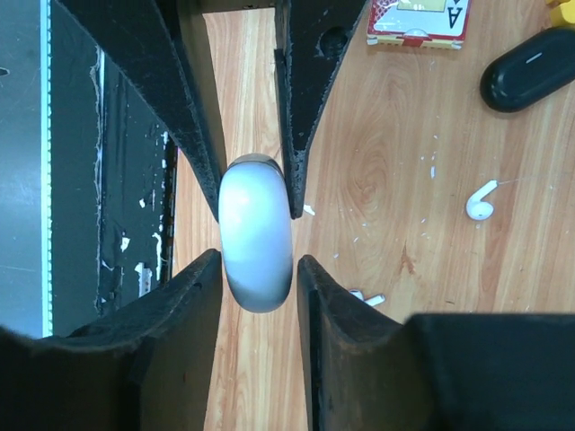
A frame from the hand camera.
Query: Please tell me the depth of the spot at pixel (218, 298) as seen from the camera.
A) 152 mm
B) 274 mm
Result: A
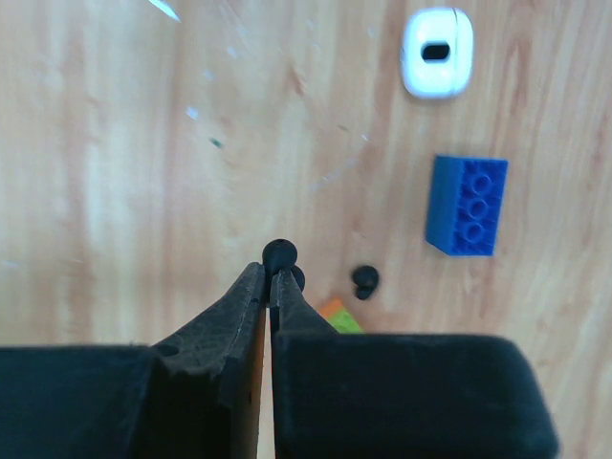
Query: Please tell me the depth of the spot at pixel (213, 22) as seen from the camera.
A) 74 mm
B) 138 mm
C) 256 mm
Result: C
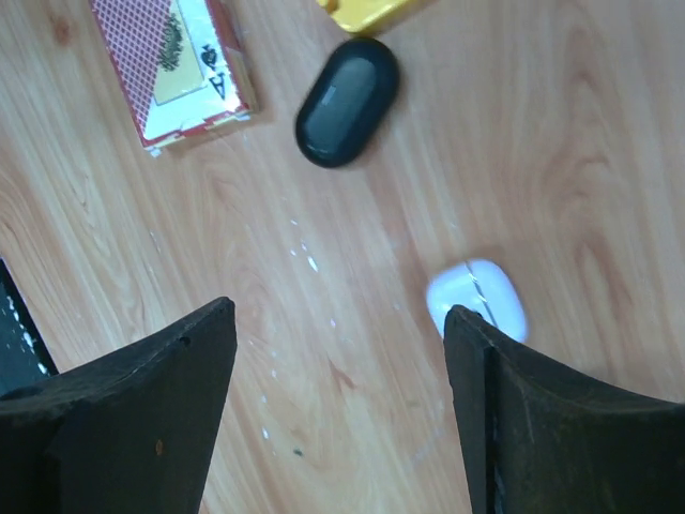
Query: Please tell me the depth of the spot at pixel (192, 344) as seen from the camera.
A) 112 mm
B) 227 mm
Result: A
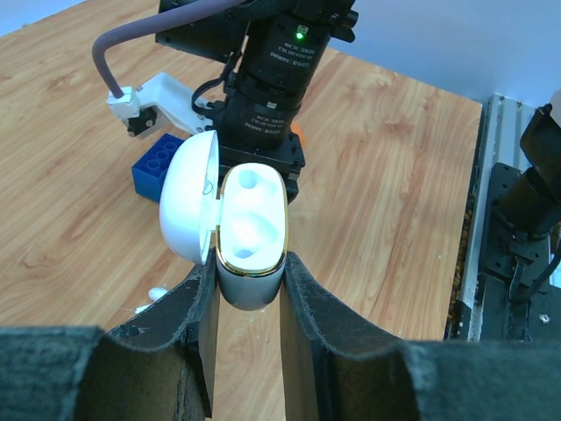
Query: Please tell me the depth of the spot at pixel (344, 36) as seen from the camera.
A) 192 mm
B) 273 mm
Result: B
